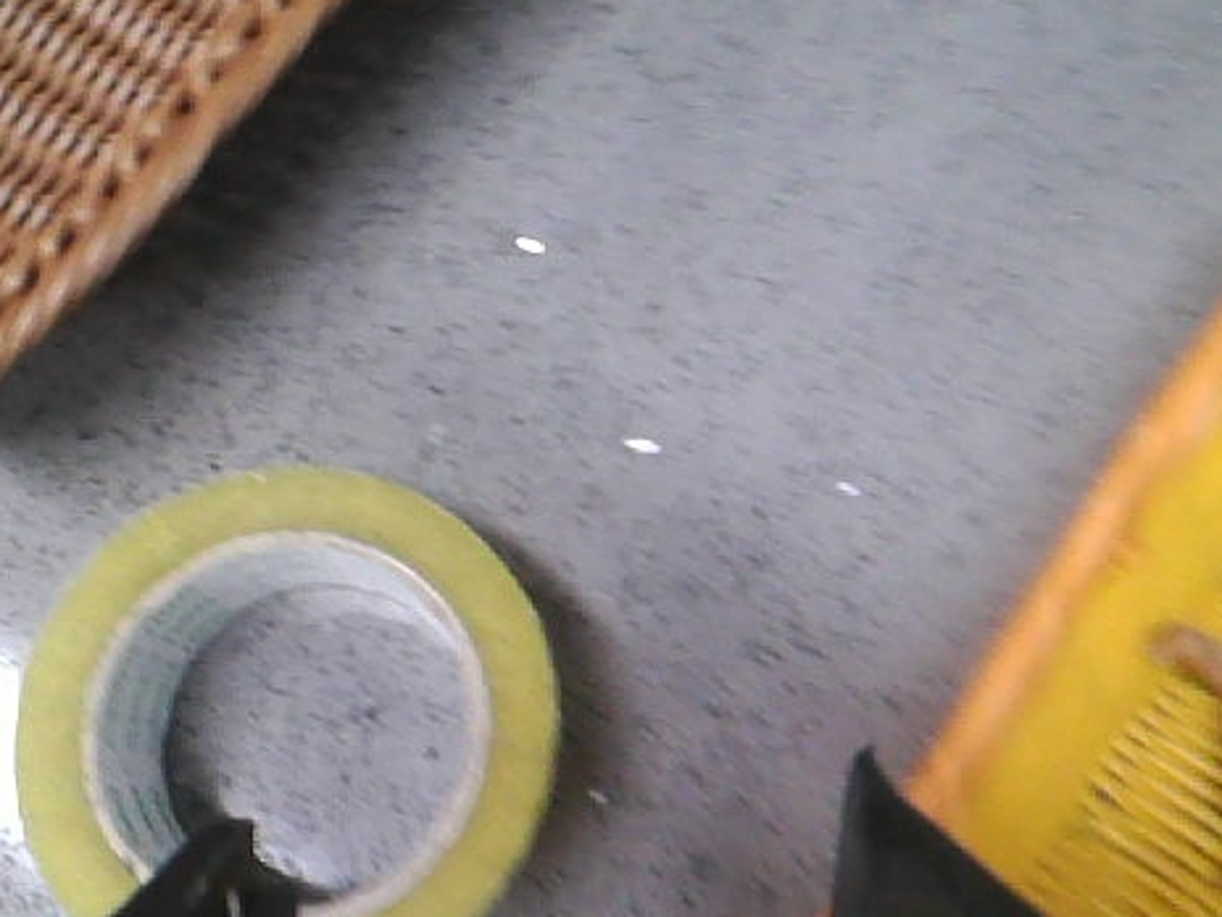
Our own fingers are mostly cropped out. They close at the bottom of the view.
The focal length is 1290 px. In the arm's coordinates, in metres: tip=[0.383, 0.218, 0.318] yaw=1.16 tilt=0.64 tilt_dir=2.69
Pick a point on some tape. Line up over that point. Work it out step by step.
Tape: at (251, 538)
Where the gripper would land: (539, 914)
Gap right in the image ≈ -0.060 m
Gap up in the image ≈ 0.077 m
Image right, in the arm's axes = (cos(yaw), sin(yaw)) = (cos(1.16), sin(1.16)) = (0.399, 0.917)
Image up, in the arm's axes = (-sin(yaw), cos(yaw)) = (-0.917, 0.399)
Move = gap right * image right + gap up * image up = -0.060 * (0.399, 0.917) + 0.077 * (-0.917, 0.399) = (-0.095, -0.024) m
Goal = tip + move = (0.383, 0.218) + (-0.095, -0.024) = (0.288, 0.194) m
Distance to move = sqrt((-0.095)^2 + (-0.024)^2) = 0.098 m
Lined up already (within 0.02 m)? 0.098 >= 0.02, so no
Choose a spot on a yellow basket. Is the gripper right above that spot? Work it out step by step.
Yellow basket: at (1081, 770)
Where the gripper would land: (539, 914)
Gap right in the image ≈ 0.121 m
Gap up in the image ≈ 0.029 m
Image right, in the arm's axes = (cos(yaw), sin(yaw)) = (cos(1.16), sin(1.16)) = (0.399, 0.917)
Image up, in the arm's axes = (-sin(yaw), cos(yaw)) = (-0.917, 0.399)
Move = gap right * image right + gap up * image up = 0.121 * (0.399, 0.917) + 0.029 * (-0.917, 0.399) = (0.022, 0.123) m
Goal = tip + move = (0.383, 0.218) + (0.022, 0.123) = (0.405, 0.341) m
Distance to move = sqrt(0.022^2 + 0.123^2) = 0.125 m
Lined up (within 0.02 m)? 0.125 >= 0.02, so no
